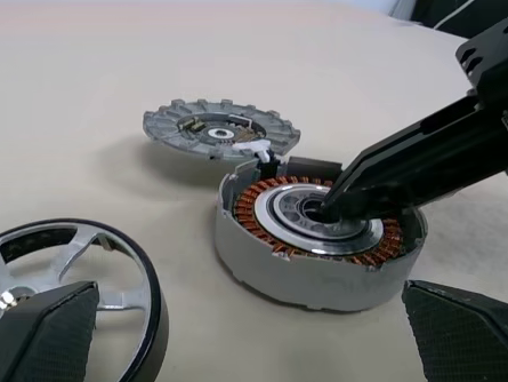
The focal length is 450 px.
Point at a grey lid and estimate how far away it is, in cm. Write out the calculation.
Position in the image: (200, 127)
Edges: (143, 122), (300, 136)
Size in the image = sqrt((300 - 143)^2 + (136 - 122)^2) = 158 px
True size: about 8.9 cm
Depth = focal length * true size / size in the image = 450 * 8.9 / 158 = 25.3 cm
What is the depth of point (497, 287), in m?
0.20
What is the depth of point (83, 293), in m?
0.10
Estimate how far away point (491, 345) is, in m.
0.07
